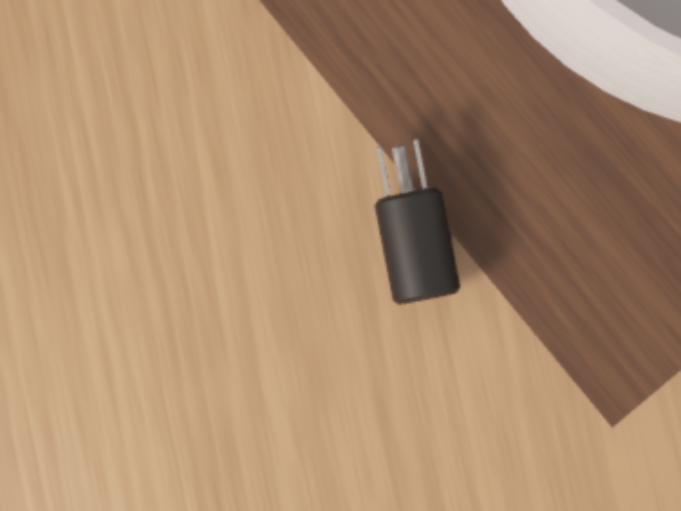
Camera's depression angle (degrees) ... 86 degrees
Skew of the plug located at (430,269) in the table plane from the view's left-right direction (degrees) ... 79 degrees
